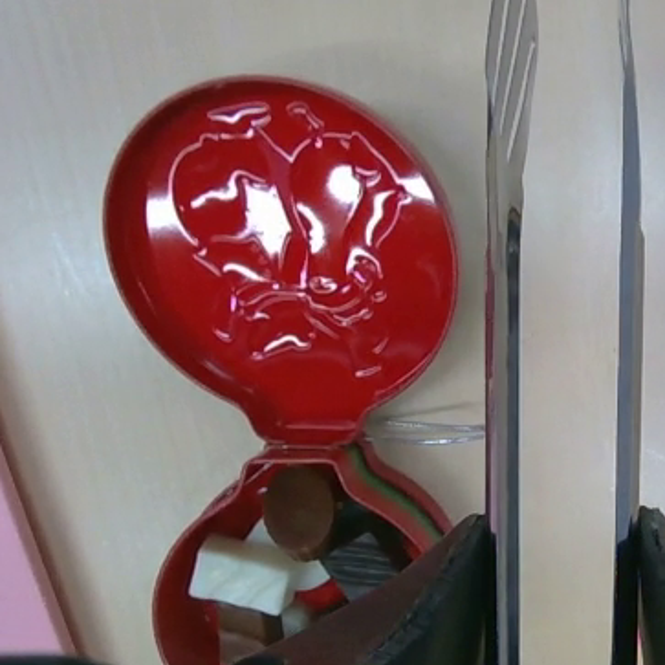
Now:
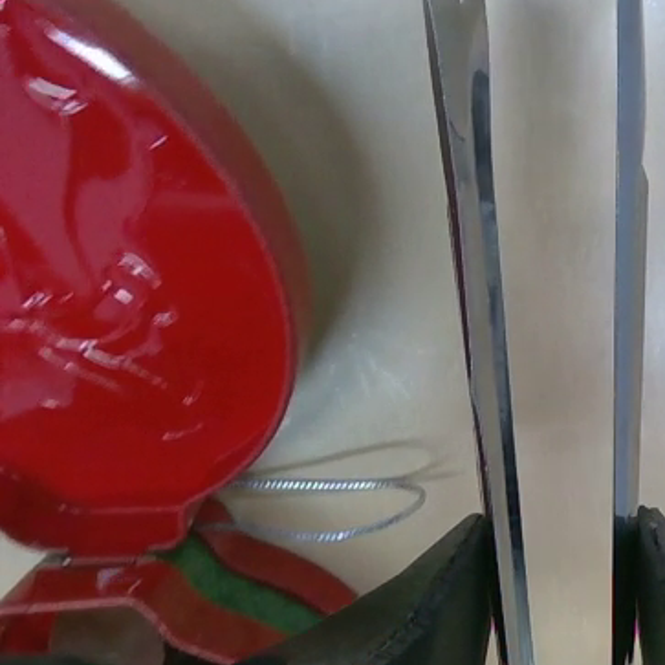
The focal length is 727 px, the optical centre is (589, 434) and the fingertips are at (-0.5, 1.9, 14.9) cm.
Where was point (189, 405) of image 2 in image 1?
[377, 353]
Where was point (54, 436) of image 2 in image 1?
[292, 369]
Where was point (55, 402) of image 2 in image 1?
[302, 345]
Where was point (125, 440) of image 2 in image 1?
[333, 375]
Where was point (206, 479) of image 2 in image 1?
[376, 401]
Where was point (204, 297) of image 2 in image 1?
[404, 284]
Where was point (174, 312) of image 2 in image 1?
[385, 293]
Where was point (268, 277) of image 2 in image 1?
[442, 272]
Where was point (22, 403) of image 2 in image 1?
[283, 346]
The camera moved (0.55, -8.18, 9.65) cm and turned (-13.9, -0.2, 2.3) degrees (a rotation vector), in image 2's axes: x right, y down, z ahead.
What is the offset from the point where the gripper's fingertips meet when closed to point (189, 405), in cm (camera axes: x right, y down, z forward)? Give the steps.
Same point in image 1: (377, 353)
Lens distortion: small
With the camera's turn undone = (377, 353) rotated by (13.9, 0.2, -2.3) degrees = (361, 175)
Shift in y = 175 − 405 = -230 px
Pixels from centre = 175 − 434 = -259 px
Depth = (focal length × move down − pixels from centre × move ahead) ÷ shift = (727 × (-8.18) − (-259) × 9.65) ÷ (-230) = (-5946.86 − (-2499.35)) ÷ (-230) = -3447.51 ÷ (-230) = 15.0 cm
Right of the camera = (x − centre x) × depth ÷ focal length = (189 − 589) × 15.0 ÷ 727 = -8.3 cm
Down from the camera = (y − centre y) × depth ÷ focal length = (405 − 434) × 15.0 ÷ 727 = -0.6 cm
Offset = (right, down, depth) − fingertips = (-8.3, -0.6, 15.0) − (-0.5, 1.9, 14.9) = (-7.8, -2.5, 0.1) cm
Between the fingers? no
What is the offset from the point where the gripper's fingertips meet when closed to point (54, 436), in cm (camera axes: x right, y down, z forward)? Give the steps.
Same point in image 1: (292, 369)
Lens distortion: small
With the camera's turn undone = (292, 369) rotated by (13.9, 0.2, -2.3) degrees = (274, 197)
Shift in y = 197 − 436 = -239 px
Pixels from centre = 197 − 434 = -237 px
Depth = (focal length × move down − pixels from centre × move ahead) ÷ shift = (727 × (-8.18) − (-237) × 9.65) ÷ (-239) = (-5946.86 − (-2287.05)) ÷ (-239) = -3659.81 ÷ (-239) = 15.3 cm
Right of the camera ≈ -11.5 cm
Down from the camera ≈ 0.1 cm
Offset = (right, down, depth) − fingertips = (-11.5, 0.1, 15.3) − (-0.5, 1.9, 14.9) = (-11.0, -1.8, 0.4) cm
Between the fingers? no
